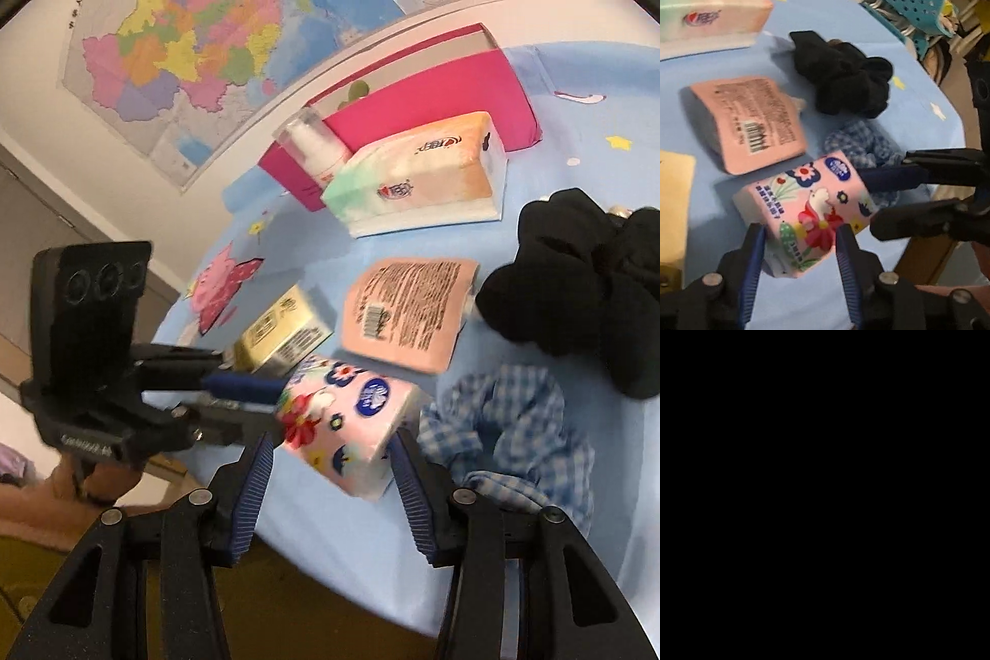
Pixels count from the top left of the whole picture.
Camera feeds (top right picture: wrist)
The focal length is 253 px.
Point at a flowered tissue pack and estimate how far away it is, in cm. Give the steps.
Pixel: (809, 213)
Opposite edges: (788, 170), (829, 254)
Apparent size = √((829 − 788)² + (254 − 170)²) = 93 px
Real size ≈ 5.0 cm
Distance from the camera = focal length × real size ÷ apparent size = 253 × 5.0 ÷ 93 = 13.6 cm
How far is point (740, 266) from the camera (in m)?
0.09
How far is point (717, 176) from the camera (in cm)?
14.2
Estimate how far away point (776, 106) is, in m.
0.18
